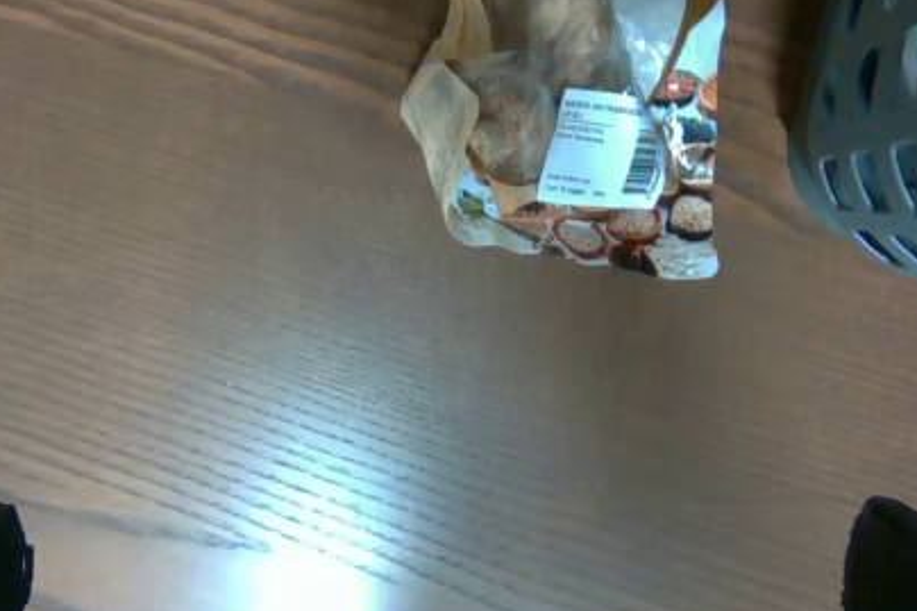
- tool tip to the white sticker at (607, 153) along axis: 0.183 meters.
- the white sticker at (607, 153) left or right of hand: Right.
